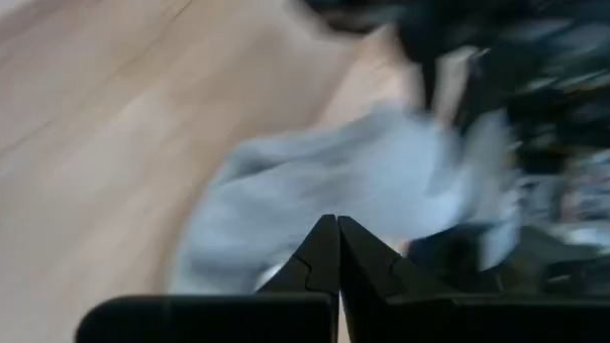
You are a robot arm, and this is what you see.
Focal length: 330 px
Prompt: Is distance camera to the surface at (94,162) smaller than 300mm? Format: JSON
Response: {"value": true}

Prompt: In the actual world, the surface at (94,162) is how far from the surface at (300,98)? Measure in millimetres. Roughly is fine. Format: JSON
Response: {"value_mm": 133}

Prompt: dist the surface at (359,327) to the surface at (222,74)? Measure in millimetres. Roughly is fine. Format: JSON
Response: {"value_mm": 148}

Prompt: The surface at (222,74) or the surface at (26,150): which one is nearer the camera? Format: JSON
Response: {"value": "surface at (26,150)"}

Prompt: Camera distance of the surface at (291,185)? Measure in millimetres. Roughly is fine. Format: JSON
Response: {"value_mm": 151}

